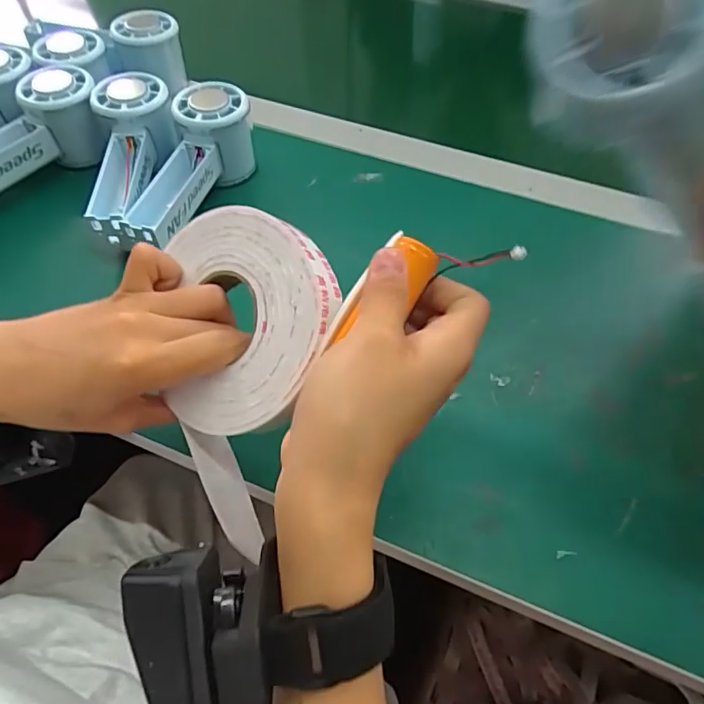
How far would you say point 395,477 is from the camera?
279mm

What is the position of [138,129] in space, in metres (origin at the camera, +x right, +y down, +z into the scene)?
(-0.163, -0.170, 0.395)

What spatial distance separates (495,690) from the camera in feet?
2.118

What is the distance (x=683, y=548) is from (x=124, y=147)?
1.502ft

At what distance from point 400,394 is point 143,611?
0.107 meters

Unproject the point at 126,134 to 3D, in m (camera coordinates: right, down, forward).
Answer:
(-0.173, -0.167, 0.397)

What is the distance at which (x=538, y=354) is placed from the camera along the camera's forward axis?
33.7cm

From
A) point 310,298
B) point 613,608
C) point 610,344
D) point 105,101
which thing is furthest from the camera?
point 105,101

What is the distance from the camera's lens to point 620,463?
0.294 meters

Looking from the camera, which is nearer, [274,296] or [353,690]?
[353,690]

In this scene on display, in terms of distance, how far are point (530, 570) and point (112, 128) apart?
0.415 meters

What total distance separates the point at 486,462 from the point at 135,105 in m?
0.358

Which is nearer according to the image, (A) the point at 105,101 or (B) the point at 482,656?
(A) the point at 105,101

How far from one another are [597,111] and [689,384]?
0.687 ft

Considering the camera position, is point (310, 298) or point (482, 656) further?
point (482, 656)

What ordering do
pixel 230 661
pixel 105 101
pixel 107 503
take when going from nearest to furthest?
1. pixel 230 661
2. pixel 105 101
3. pixel 107 503

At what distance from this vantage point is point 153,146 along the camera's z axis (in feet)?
1.340

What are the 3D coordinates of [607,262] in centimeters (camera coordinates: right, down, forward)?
(18.9, -6.6, 38.4)

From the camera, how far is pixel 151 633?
0.162 meters

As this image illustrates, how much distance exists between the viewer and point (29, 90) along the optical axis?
396 millimetres

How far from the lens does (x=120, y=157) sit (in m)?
0.407

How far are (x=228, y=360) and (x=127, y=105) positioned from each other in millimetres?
264

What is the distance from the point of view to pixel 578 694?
2.096ft
